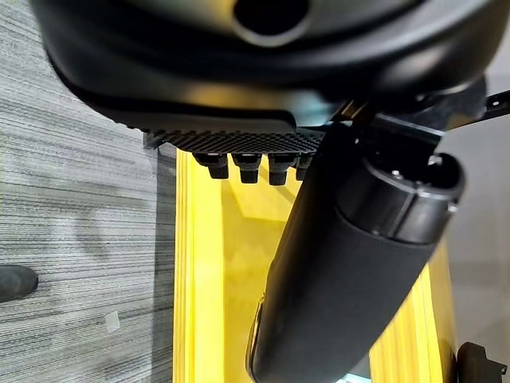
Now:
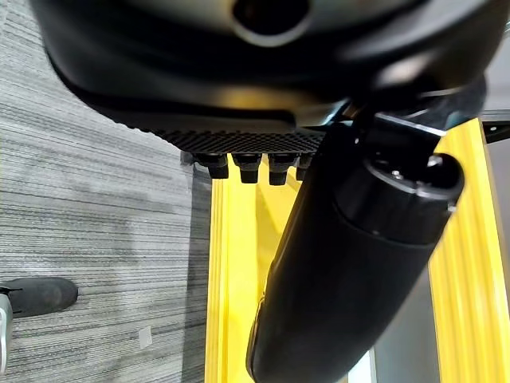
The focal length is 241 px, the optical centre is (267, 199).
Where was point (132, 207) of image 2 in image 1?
[92, 193]
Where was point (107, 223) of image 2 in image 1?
[65, 209]
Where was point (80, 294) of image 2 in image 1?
[41, 281]
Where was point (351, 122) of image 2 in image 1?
on the gripper
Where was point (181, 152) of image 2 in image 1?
[144, 136]
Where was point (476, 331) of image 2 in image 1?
hidden
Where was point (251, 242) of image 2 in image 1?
[217, 225]
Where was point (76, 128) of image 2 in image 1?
[28, 108]
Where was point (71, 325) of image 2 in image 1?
[33, 312]
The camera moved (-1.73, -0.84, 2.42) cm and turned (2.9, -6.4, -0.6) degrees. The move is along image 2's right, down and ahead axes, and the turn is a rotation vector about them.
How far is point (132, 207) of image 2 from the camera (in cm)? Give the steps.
Same point in image 1: (92, 193)
Lens distortion: small
Corrected for the turn = (92, 193) rotated by (-2.9, 6.4, 0.6) degrees = (130, 204)
Shift in y = 204 - 207 = -3 px, too small to triangulate
Depth ≈ 58.5 cm
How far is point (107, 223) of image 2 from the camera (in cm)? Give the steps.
Same point in image 1: (65, 209)
Lens distortion: small
Corrected for the turn = (65, 209) rotated by (-2.9, 6.4, 0.6) degrees = (106, 218)
Shift in y = 218 - 223 = -5 px, too small to triangulate
Depth ≈ 54.2 cm
